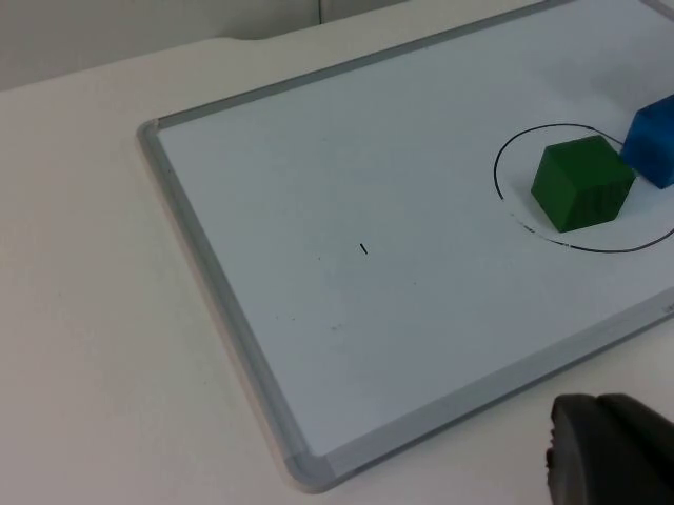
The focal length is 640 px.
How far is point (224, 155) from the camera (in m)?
0.588
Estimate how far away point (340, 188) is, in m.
0.553
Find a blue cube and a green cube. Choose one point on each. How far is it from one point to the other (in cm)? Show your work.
Blue cube: at (649, 144), depth: about 52.3 cm
Green cube: at (583, 181), depth: about 47.8 cm
Offset across the image: about 7.7 cm
Depth offset = 52.3 - 47.8 = 4.5 cm
Distance = sqrt(offset across the image^2 + depth offset^2) = sqrt(7.7^2 + 4.5^2) = 8.9 cm
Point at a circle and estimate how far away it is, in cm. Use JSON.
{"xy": [642, 225], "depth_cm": 51.4}
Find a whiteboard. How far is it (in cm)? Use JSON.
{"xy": [394, 291], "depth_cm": 47.9}
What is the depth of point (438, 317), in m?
0.463
